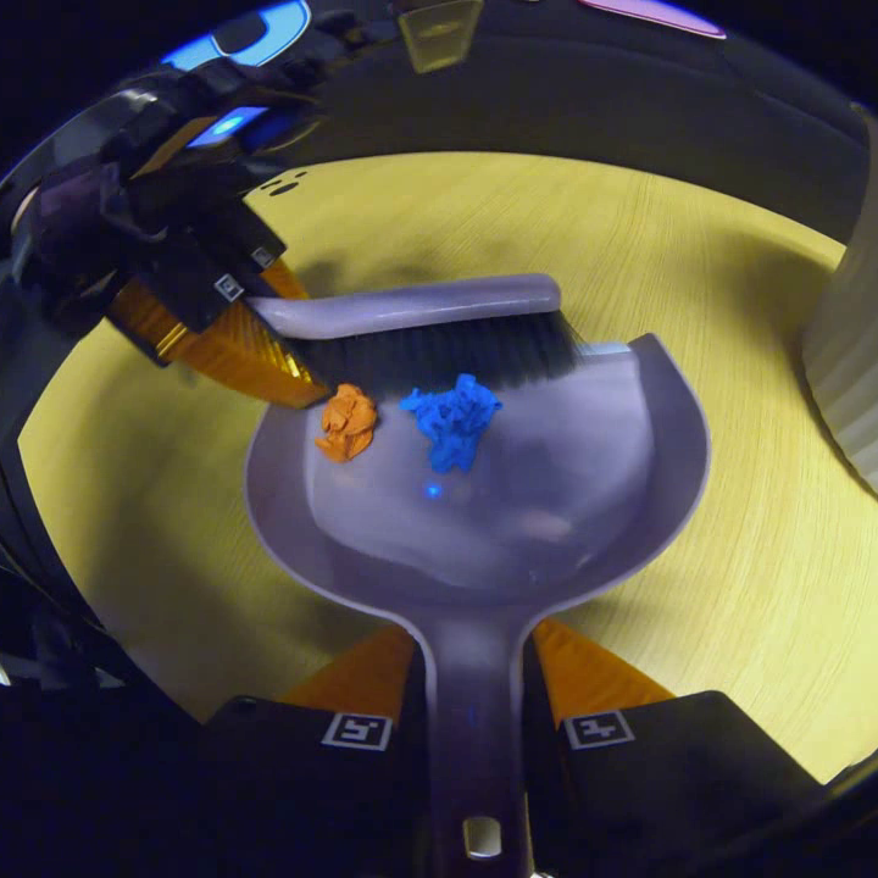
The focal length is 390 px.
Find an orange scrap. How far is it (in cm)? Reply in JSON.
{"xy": [349, 423], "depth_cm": 18.7}
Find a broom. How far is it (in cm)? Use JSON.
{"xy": [422, 311], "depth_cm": 15.3}
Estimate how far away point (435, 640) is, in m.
0.111
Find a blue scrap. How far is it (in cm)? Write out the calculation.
Pixel: (453, 421)
Endpoints: (427, 437), (499, 401)
Size in the image = sqrt((499 - 427)**2 + (437 - 401)**2) = 80 px
Actual size ~ 4.0 cm
Distance = focal length * actual size / size in the image = 390 * 4.0 / 80 = 19.5 cm
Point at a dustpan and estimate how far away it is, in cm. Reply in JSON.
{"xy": [483, 535], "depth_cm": 16.9}
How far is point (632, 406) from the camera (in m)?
0.181
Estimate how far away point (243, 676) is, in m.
0.166
